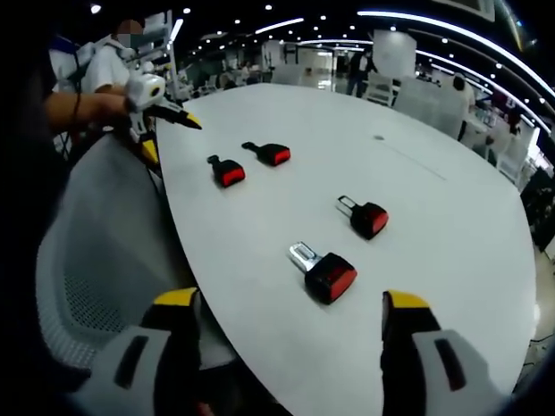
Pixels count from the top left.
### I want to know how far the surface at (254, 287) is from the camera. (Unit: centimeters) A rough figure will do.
21 centimeters

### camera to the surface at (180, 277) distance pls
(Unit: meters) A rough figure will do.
0.24 meters

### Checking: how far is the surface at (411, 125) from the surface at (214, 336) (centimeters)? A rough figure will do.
101 centimeters

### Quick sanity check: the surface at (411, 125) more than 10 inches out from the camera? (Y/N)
Y

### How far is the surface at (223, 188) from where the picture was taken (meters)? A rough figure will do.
0.36 meters

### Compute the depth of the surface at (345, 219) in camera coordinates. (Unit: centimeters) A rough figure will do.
28 centimeters

